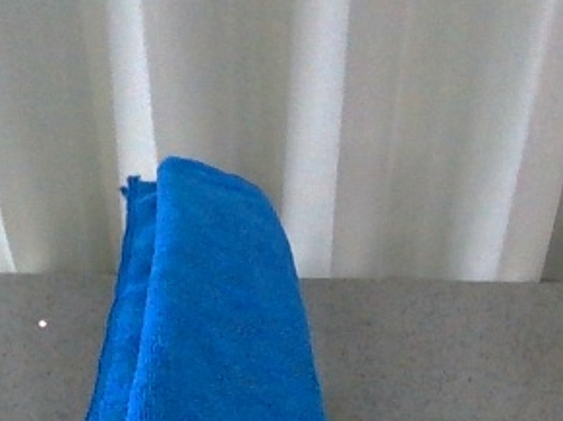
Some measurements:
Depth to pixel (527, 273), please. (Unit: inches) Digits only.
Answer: 29
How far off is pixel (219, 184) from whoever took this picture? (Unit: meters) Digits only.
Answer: 0.50
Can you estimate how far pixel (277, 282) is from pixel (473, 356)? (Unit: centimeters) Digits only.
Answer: 26
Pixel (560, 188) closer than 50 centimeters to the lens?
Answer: no
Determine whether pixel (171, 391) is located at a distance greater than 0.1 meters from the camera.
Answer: yes
